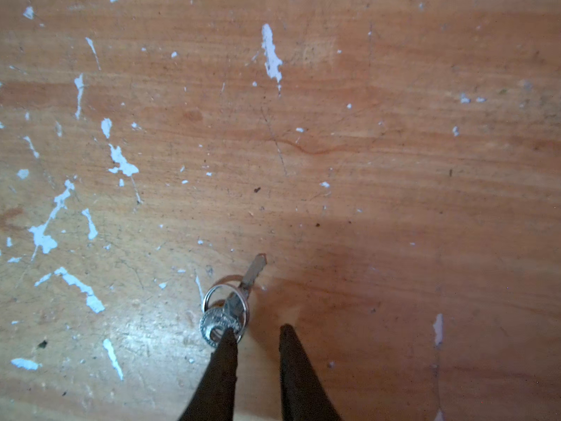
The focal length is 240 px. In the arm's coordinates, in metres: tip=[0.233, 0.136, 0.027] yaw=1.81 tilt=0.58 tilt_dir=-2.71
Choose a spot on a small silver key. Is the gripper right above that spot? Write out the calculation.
Small silver key: at (228, 313)
Going straight down, the gripper lands at: (259, 324)
Offset right in the picture ~ -0.013 m
Offset up in the picture ~ 0.005 m
Picture right, in the arm's axes = (cos(yaw), sin(yaw)) = (cos(1.81), sin(1.81)) = (-0.237, 0.972)
Picture up, in the arm's axes = (-sin(yaw), cos(yaw)) = (-0.972, -0.237)
Move = offset right * picture right + offset up * picture up = -0.013 * (-0.237, 0.972) + 0.005 * (-0.972, -0.237) = (-0.002, -0.014) m
Goal = tip + move = (0.233, 0.136) + (-0.002, -0.014) = (0.231, 0.122) m
Length of the move = sqrt((-0.002)**2 + (-0.014)**2) = 0.014 m
Lined up (within 0.02 m)? 0.014 < 0.02, so yes
